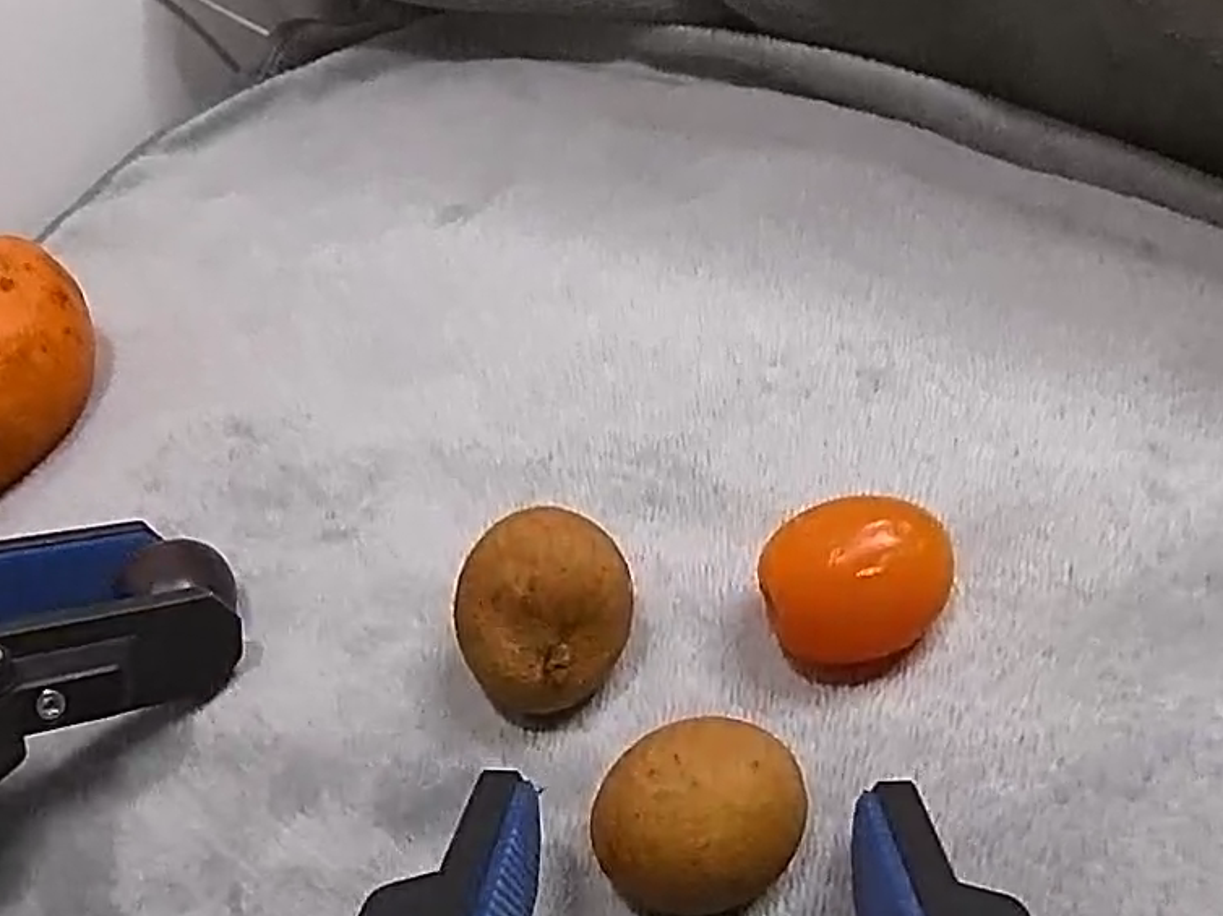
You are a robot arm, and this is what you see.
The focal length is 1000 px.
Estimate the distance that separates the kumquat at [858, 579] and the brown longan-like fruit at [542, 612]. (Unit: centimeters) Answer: 4.4 cm
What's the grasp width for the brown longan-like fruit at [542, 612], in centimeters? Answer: 2.7 cm
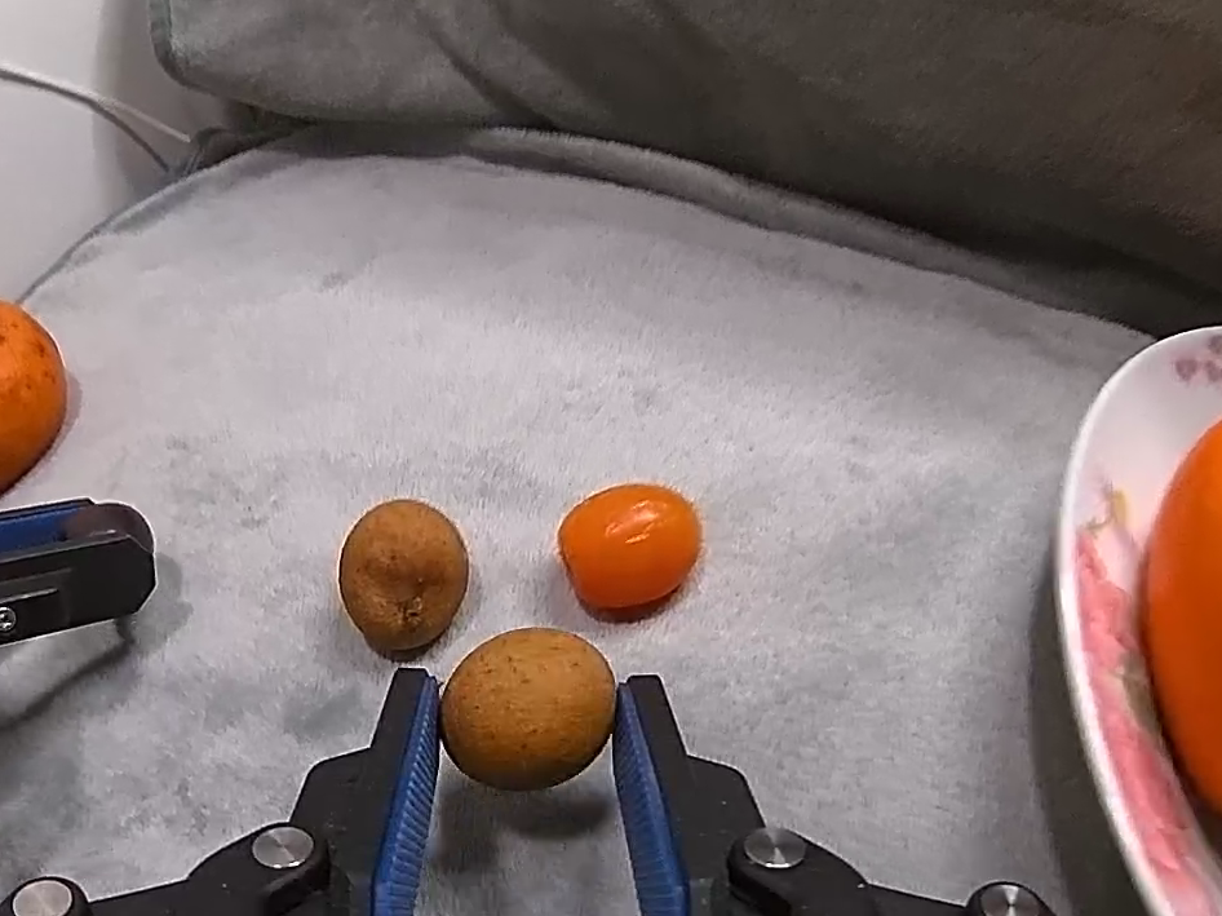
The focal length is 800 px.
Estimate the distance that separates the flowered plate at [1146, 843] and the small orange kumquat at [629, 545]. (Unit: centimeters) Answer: 10.6 cm
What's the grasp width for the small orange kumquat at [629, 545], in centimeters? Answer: 2.8 cm
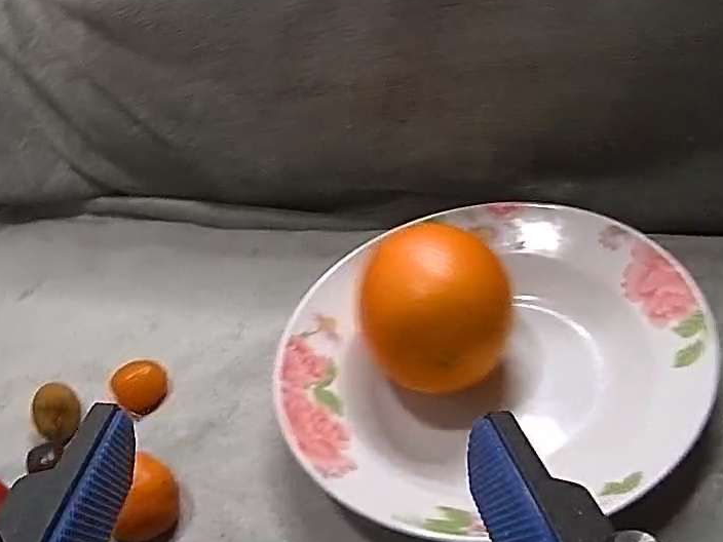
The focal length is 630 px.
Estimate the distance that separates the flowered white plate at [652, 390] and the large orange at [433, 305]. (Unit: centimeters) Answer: 9.4 cm
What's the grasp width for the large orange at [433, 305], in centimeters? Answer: 5.9 cm
